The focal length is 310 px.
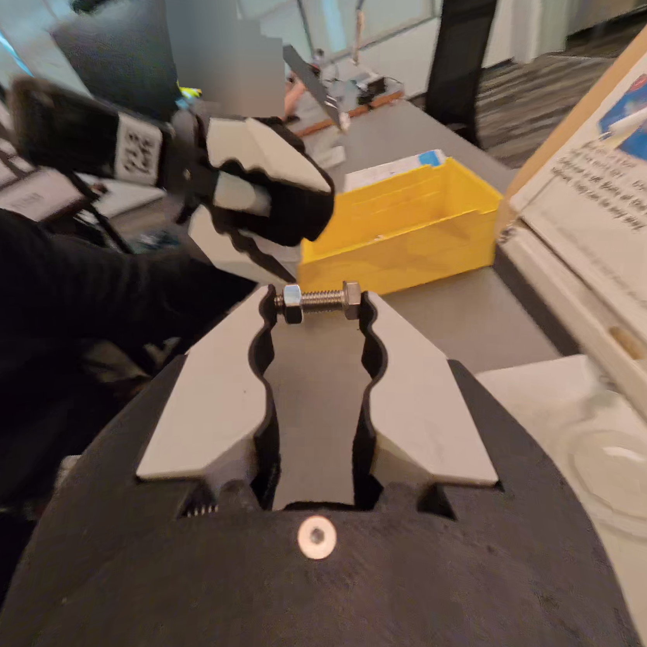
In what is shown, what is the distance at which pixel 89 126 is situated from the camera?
0.180 m

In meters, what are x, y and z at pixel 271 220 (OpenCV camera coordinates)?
(-0.040, -0.079, 0.237)

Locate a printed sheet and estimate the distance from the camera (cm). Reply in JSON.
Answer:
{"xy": [609, 176], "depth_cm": 18.5}

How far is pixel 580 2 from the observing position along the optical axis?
3.492 meters

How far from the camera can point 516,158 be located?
2.219m

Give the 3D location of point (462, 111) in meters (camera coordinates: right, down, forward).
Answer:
(0.568, -0.869, 1.289)

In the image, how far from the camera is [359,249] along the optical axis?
1.409 feet

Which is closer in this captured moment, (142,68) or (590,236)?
(590,236)

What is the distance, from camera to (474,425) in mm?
74

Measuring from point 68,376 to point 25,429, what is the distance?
0.081 m

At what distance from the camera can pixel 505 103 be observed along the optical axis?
10.232 ft

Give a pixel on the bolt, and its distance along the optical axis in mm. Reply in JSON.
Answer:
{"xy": [318, 299], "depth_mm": 132}

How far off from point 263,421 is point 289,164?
123 millimetres

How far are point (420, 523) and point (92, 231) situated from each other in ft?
8.994

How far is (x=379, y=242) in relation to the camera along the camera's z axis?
424mm

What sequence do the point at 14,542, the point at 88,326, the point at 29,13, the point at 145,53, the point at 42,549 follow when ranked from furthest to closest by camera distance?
the point at 29,13 > the point at 145,53 > the point at 88,326 > the point at 14,542 > the point at 42,549

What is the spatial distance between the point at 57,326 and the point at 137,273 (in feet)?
0.355

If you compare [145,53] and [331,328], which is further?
[145,53]

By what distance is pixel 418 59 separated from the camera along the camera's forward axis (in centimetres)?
410.9
